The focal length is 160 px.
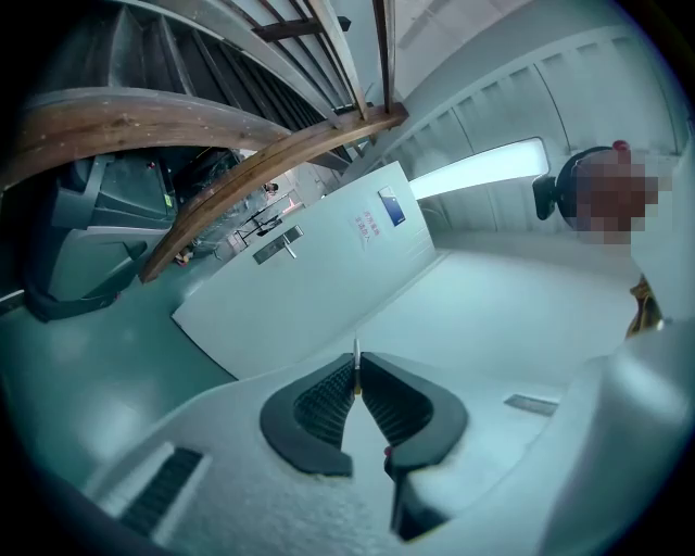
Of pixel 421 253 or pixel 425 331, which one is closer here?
pixel 425 331

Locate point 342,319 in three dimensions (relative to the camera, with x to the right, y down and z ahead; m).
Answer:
(-0.035, 0.334, 1.208)

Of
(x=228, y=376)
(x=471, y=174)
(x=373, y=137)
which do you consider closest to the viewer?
(x=471, y=174)

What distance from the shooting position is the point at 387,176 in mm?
1064

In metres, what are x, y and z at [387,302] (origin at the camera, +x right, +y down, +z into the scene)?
(0.311, 0.211, 1.249)

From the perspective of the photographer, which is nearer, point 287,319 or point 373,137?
point 287,319

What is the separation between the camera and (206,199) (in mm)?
743

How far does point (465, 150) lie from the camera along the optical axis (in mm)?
959

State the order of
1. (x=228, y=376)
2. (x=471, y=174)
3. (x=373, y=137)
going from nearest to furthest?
(x=471, y=174) → (x=228, y=376) → (x=373, y=137)

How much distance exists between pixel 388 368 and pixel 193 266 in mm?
2378

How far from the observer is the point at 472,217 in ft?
4.240

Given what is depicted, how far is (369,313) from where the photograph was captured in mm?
1252

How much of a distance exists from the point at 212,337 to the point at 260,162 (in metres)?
1.205

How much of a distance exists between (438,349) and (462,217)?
1363 mm

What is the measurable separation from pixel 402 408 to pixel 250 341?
1268 mm

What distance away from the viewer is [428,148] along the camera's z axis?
4.082 feet

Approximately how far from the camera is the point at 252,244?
912 millimetres

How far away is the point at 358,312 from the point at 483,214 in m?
1.403

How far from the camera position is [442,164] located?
122.6 centimetres

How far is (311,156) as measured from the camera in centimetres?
95.7

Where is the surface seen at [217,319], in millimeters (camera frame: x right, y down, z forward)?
(-881, 303, 928)

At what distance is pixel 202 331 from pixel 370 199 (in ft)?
4.974
